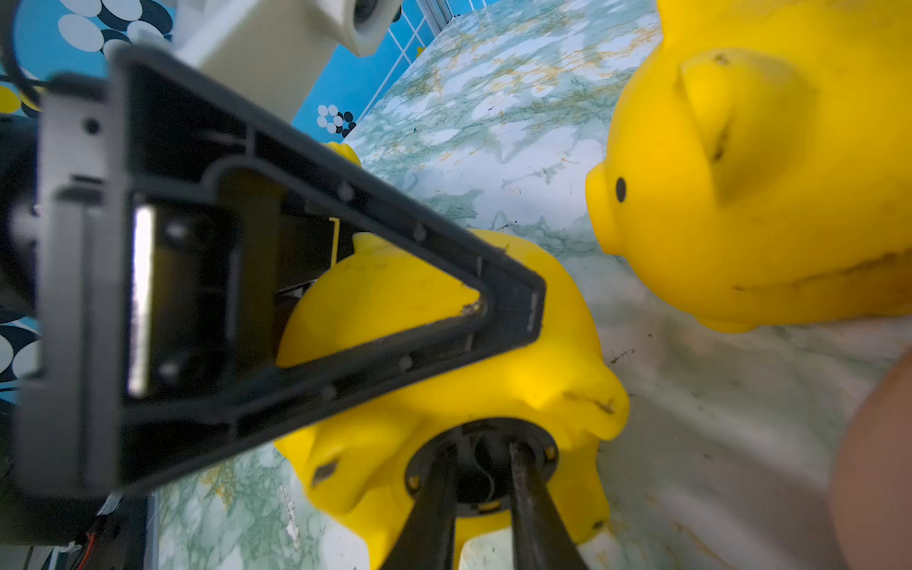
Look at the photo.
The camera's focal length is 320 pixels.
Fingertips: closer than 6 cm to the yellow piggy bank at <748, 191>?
no

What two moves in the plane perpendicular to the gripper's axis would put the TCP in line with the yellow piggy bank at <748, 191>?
6.5 cm right, then 7.1 cm up

